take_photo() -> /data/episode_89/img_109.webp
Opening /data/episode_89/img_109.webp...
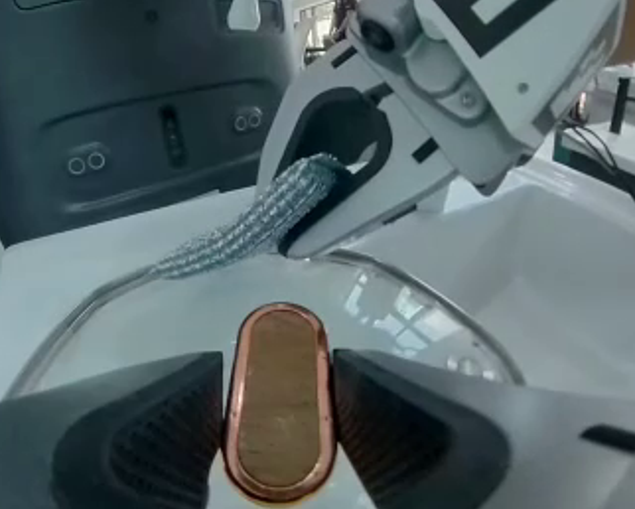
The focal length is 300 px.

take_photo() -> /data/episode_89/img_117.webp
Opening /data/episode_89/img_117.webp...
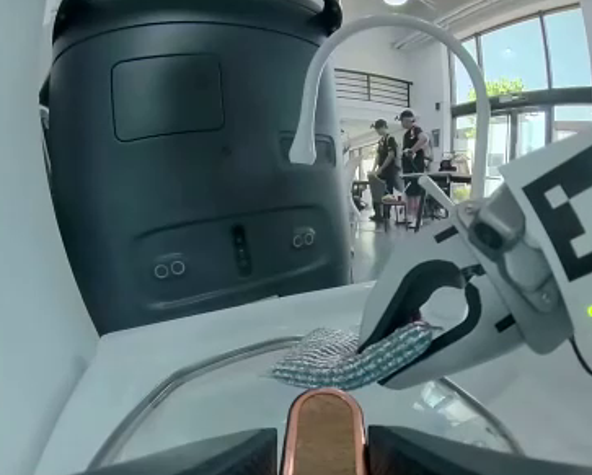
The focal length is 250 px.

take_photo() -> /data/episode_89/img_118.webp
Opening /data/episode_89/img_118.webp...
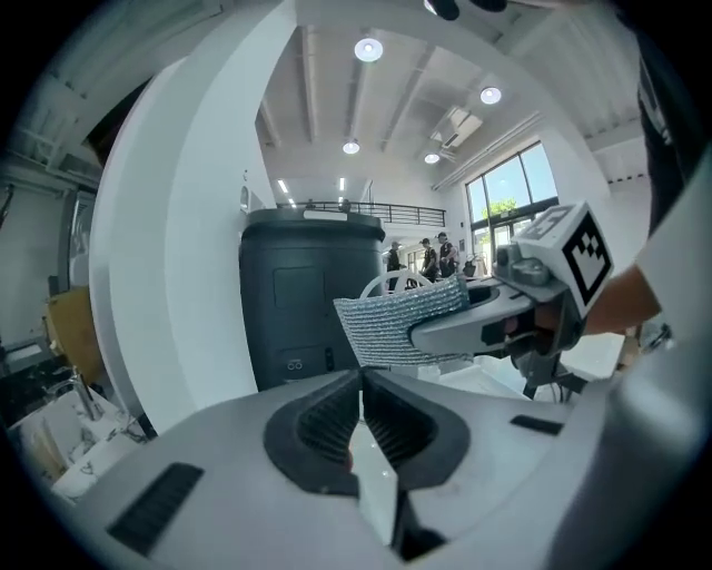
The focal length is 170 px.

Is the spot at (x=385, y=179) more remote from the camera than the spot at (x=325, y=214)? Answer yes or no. Yes.
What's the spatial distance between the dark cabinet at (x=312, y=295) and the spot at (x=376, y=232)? Approx. 32.2 centimeters.
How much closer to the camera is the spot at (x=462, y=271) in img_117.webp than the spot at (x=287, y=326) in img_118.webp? 36.8 centimeters.
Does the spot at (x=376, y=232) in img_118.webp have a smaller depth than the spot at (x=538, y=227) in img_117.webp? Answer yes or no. No.
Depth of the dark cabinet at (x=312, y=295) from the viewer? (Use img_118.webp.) Approx. 52.4 centimeters.
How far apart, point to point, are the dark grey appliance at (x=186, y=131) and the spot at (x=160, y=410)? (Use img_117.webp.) Approx. 36.7 centimeters.
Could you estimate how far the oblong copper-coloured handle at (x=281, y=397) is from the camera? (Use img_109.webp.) Approx. 10.4 centimeters.
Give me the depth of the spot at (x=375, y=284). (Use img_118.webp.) Approx. 39.2 centimeters.
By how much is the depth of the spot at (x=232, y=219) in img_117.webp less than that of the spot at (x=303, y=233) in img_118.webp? 8.5 centimeters.
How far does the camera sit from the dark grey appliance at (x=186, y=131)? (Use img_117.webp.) Approx. 36.2 centimeters.
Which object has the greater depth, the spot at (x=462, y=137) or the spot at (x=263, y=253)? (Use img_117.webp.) The spot at (x=462, y=137).
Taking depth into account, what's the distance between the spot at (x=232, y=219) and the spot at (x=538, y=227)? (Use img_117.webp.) Approx. 39.1 centimeters.
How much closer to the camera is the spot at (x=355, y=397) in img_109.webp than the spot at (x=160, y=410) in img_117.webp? 7.4 centimeters.
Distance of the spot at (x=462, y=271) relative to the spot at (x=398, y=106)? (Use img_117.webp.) Approx. 597.0 centimeters.
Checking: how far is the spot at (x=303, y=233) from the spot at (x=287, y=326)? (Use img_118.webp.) Approx. 30.3 centimeters.
